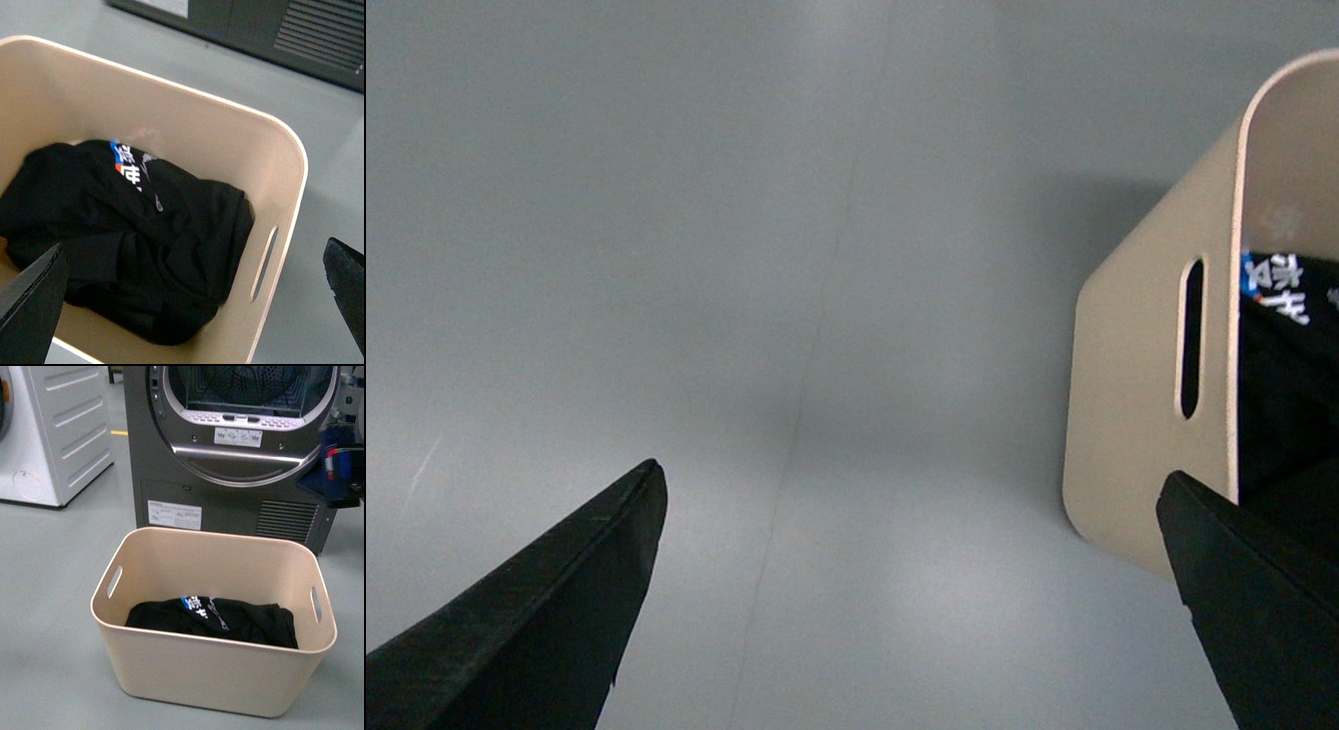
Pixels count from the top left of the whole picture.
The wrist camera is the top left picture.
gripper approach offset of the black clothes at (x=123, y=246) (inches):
8.7
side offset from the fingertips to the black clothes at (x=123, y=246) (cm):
left 5.6
